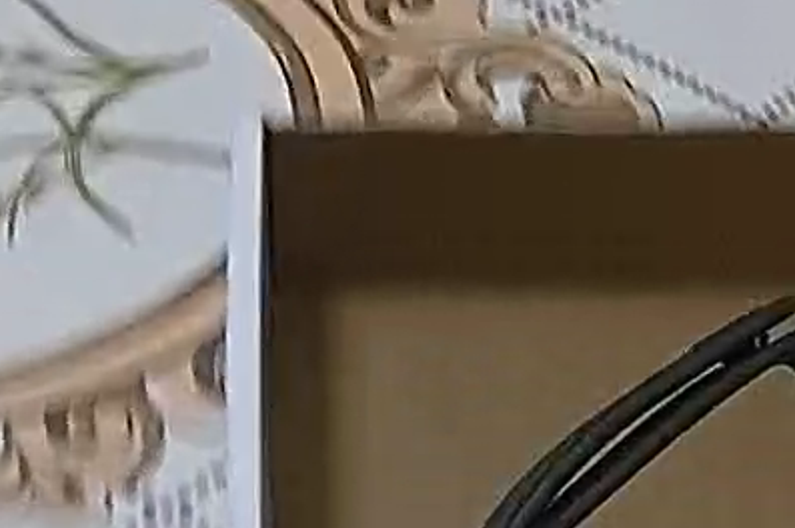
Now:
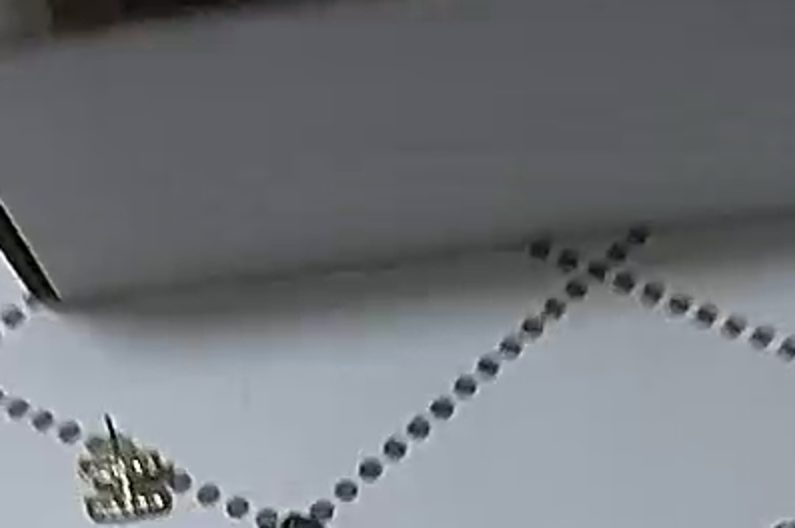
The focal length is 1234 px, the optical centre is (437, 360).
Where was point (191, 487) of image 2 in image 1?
out of view
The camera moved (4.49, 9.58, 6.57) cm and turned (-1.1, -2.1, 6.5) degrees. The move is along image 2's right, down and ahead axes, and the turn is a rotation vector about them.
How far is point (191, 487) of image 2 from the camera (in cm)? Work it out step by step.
Same point in image 1: out of view, so can't triangulate
Depth by eye ≈ 18.4 cm
